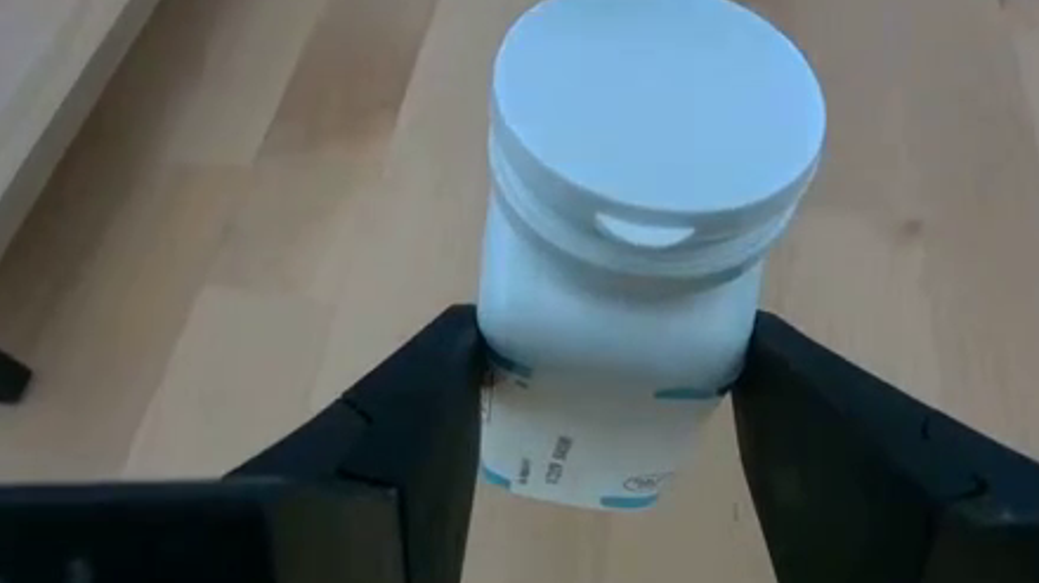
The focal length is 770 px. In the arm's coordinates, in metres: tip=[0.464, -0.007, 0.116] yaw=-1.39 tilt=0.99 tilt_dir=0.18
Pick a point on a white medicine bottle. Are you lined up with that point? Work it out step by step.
White medicine bottle: at (643, 211)
Spot straight below the gripper: (620, 350)
Error right in the image ~ 0.000 m
Error up in the image ~ -0.003 m
Image right, in the arm's axes = (cos(yaw), sin(yaw)) = (cos(-1.39), sin(-1.39)) = (0.180, -0.984)
Image up, in the arm's axes = (-sin(yaw), cos(yaw)) = (0.984, 0.180)
Move = error right * image right + error up * image up = 0.000 * (0.180, -0.984) + (-0.003) * (0.984, 0.180) = (-0.003, -0.001) m
Target = tip + move = (0.464, -0.007) + (-0.003, -0.001) = (0.461, -0.008) m
Length of the move = sqrt((-0.003)**2 + (-0.001)**2) = 0.003 m
Lined up (within 0.02 m)? 0.003 < 0.02, so yes
